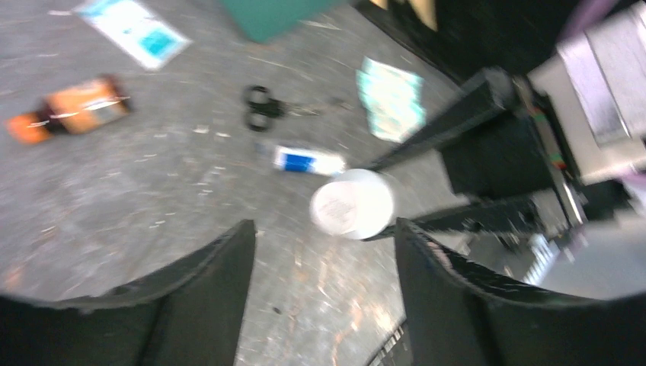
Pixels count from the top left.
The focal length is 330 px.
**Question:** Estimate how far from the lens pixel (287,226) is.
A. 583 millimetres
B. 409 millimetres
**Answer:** B

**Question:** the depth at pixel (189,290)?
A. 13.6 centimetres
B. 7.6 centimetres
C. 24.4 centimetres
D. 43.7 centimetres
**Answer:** B

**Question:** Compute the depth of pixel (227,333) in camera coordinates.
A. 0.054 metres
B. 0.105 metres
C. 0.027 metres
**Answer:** B

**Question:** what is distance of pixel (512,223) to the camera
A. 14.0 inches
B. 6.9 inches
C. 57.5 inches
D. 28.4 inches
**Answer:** B

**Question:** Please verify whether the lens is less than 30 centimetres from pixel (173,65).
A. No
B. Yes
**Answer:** A

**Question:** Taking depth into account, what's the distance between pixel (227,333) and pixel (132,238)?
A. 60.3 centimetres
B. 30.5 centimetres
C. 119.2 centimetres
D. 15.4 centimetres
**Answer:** B

